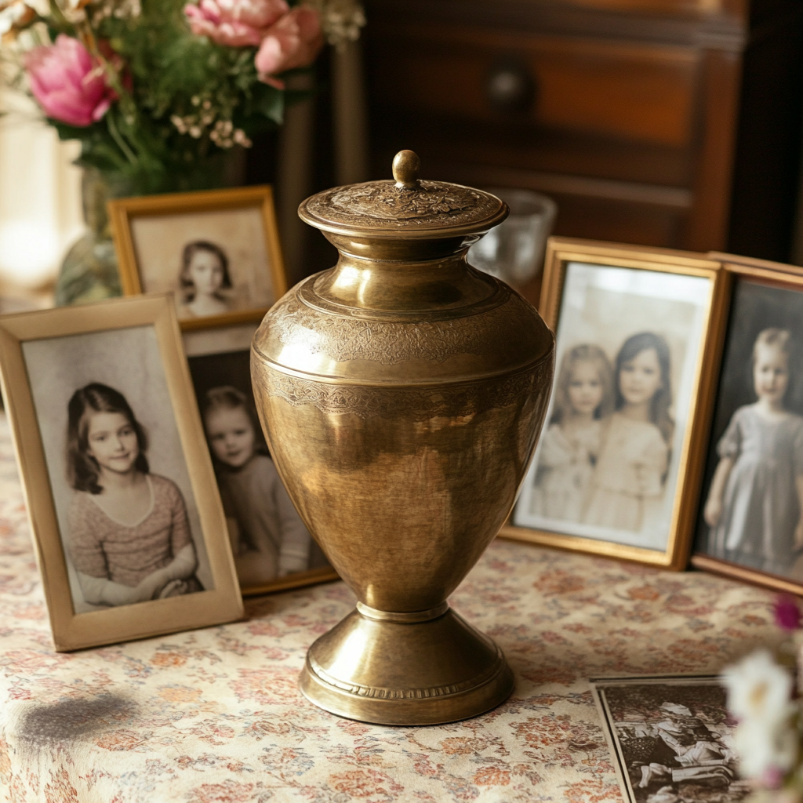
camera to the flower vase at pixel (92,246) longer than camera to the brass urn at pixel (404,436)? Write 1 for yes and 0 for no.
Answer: 1
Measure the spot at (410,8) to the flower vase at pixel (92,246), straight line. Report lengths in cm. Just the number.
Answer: 57.5
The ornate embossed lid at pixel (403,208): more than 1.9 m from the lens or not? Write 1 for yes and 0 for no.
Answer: 0
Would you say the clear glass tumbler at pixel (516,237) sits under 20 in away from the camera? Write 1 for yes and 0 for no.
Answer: 0
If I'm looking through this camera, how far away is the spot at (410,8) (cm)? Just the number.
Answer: 153.4
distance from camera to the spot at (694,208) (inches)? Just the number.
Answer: 56.8
